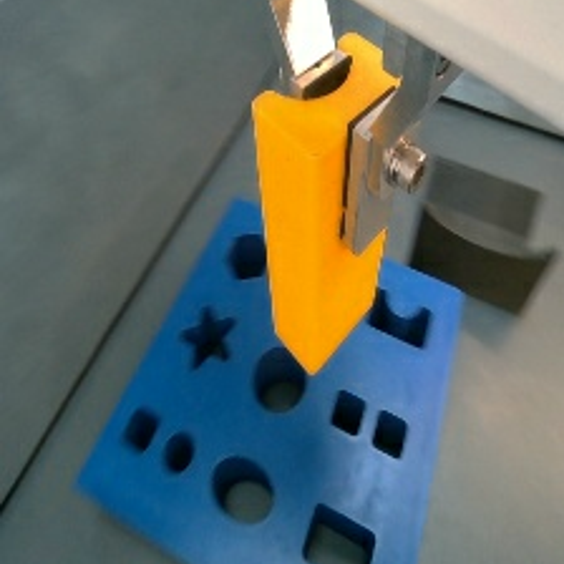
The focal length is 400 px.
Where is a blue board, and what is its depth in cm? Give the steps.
Pixel: (260, 474)
Edges: (143, 360), (430, 478)
Span in pixels = sqrt((430 - 143)^2 + (478 - 360)^2) = 310 px
True span ≈ 22.6 cm
Depth = focal length * true span / span in pixels = 400 * 22.6 / 310 = 29.2 cm
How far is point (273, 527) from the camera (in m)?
0.26
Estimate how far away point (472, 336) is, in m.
0.38
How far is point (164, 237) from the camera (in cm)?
43.0
